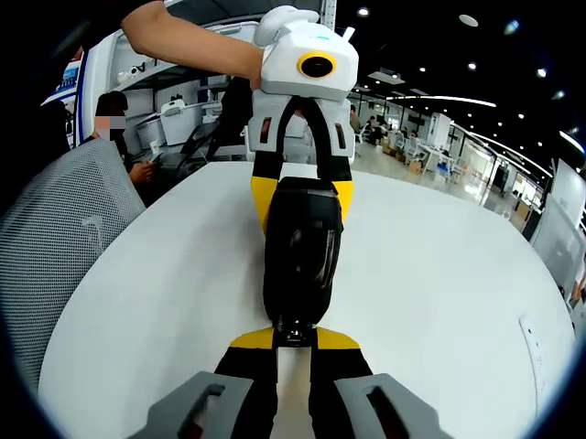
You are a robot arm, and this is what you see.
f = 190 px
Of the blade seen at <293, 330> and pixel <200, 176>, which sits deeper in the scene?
Pixel <200, 176>.
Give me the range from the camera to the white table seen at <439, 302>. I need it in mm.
Approximately 149 millimetres.
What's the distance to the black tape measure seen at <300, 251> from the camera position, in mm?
Approximately 107 millimetres.
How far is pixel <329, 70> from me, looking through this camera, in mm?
Approximately 102 millimetres.
